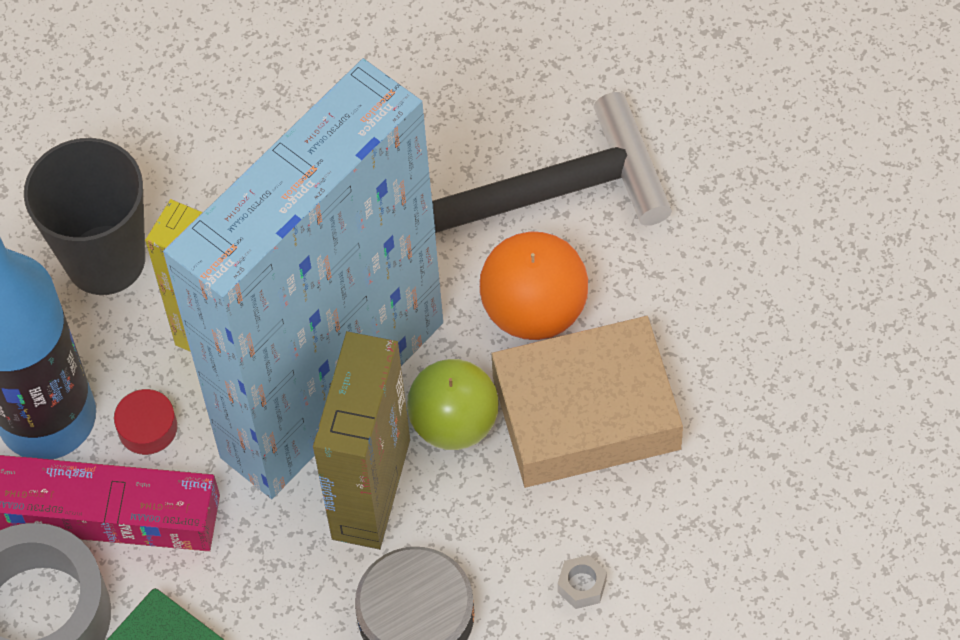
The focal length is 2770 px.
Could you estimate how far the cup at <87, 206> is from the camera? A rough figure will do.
roughly 2.1 meters
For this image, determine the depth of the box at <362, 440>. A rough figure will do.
roughly 1.9 meters
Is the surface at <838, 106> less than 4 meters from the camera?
yes
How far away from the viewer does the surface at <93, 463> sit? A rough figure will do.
roughly 2.0 meters
